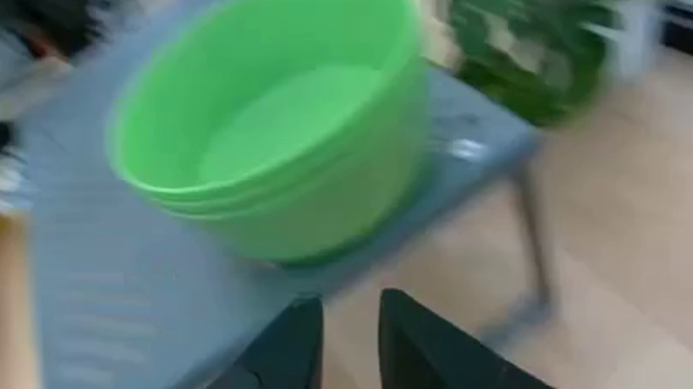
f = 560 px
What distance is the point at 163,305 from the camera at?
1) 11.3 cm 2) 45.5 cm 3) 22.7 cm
3
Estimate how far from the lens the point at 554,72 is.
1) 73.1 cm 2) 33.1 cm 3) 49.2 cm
2
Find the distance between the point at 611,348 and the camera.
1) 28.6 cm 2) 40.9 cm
1
